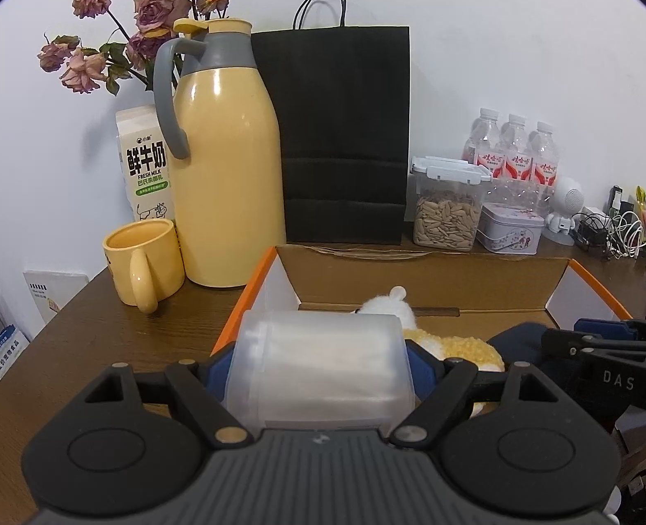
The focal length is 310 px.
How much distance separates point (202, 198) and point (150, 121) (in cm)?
19.5

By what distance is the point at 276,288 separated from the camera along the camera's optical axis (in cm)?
26.5

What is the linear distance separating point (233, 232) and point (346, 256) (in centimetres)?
13.0

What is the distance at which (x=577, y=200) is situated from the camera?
1.446 feet

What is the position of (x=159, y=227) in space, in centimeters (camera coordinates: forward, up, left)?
(35.3, 4.6, 21.0)

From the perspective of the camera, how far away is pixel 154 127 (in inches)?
14.37

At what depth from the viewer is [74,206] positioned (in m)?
0.60

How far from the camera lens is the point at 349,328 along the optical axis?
0.12 meters

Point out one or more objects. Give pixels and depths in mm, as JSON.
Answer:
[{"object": "frosted white plastic container", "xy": [319, 365], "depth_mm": 105}, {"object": "yellow thermos jug", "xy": [226, 159], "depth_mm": 291}, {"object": "open cardboard box", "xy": [427, 270], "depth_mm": 283}]

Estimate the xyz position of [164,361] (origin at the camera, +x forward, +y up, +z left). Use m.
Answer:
(0.244, -0.090, 0.145)

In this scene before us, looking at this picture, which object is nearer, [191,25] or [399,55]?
[191,25]

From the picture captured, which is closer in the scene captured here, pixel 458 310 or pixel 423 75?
pixel 458 310

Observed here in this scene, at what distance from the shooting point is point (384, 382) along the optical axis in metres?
0.10

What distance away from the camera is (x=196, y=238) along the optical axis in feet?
1.07

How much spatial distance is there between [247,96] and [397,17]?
34.2 cm

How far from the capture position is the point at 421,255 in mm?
276

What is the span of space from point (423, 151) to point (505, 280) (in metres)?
0.31

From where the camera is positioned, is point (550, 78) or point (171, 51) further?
point (550, 78)
